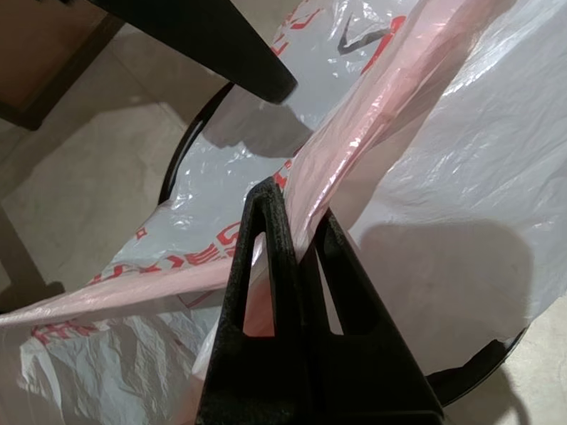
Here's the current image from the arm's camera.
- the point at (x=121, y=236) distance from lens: 658 millimeters.
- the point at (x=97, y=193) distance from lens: 685 millimeters.
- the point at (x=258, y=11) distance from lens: 644 millimeters.
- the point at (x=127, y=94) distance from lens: 698 millimeters.
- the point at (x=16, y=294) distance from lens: 706 millimeters.
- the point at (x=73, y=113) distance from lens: 729 millimeters.
